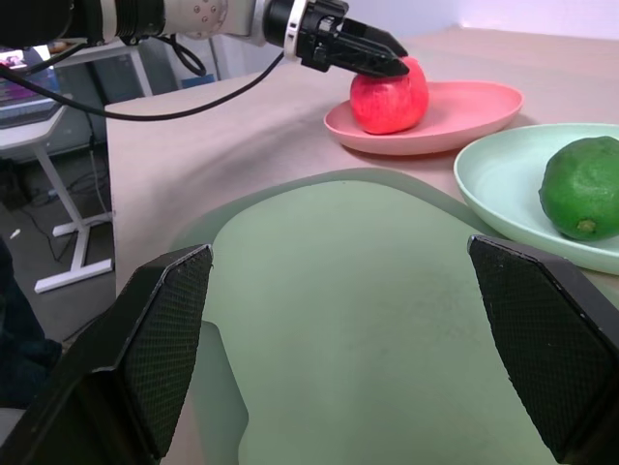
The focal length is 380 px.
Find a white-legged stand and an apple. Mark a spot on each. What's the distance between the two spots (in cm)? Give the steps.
White-legged stand: pixel (78, 273), depth ≈ 148.2 cm
Apple: pixel (390, 106), depth ≈ 35.9 cm
Gap across the image ≈ 100.6 cm
Depth gap = 148.2 - 35.9 = 112.3 cm
Straight-line distance = √(gap across the image² + depth gap²) = √(100.6² + 112.3²) = 150.8 cm
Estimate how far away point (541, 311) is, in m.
0.071
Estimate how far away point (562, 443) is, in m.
0.066
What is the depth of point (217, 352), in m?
0.201
